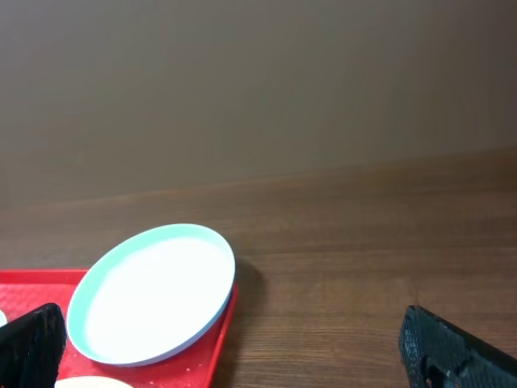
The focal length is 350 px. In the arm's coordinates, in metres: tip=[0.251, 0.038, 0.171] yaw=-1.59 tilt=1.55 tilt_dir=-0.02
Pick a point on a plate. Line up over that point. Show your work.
Plate: pixel (151, 295)
Spot straight below the gripper: below the image
Offset right in the image ~ -0.132 m
Offset up in the image ~ 0.232 m
Image right, in the arm's axes = (cos(yaw), sin(yaw)) = (cos(-1.59), sin(-1.59)) = (-0.019, -1.000)
Image up, in the arm's axes = (-sin(yaw), cos(yaw)) = (1.000, -0.019)
Move = offset right * image right + offset up * image up = -0.132 * (-0.019, -1.000) + 0.232 * (1.000, -0.019) = (0.235, 0.128) m
New position = tip + move = (0.251, 0.038) + (0.235, 0.128) = (0.486, 0.166) m
Distance to move = sqrt(0.235**2 + 0.128**2) = 0.268 m
Lined up already (within 0.02 m)? 0.268 >= 0.02, so no
